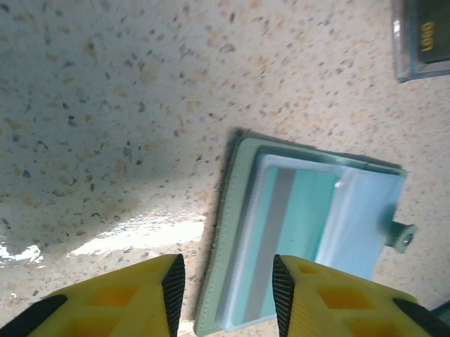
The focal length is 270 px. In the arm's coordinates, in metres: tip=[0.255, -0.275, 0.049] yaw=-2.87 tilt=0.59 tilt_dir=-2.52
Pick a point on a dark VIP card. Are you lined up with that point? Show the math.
Dark VIP card: at (433, 12)
Spot straight below the gripper: (183, 223)
Gap right in the picture ≈ 0.146 m
Gap up in the picture ≈ 0.099 m
Picture right, in the arm's axes = (cos(yaw), sin(yaw)) = (cos(-2.87), sin(-2.87)) = (-0.963, -0.268)
Picture up, in the arm's axes = (-sin(yaw), cos(yaw)) = (0.268, -0.963)
Move = gap right × picture right + gap up × picture up = 0.146 × (-0.963, -0.268) + 0.099 × (0.268, -0.963) = (-0.114, -0.134) m
New position = tip + move = (0.255, -0.275) + (-0.114, -0.134) = (0.141, -0.409) m
Distance to move = √((-0.114)² + (-0.134)²) = 0.176 m
Lined up (within 0.02 m)? 0.176 ≥ 0.02, so no
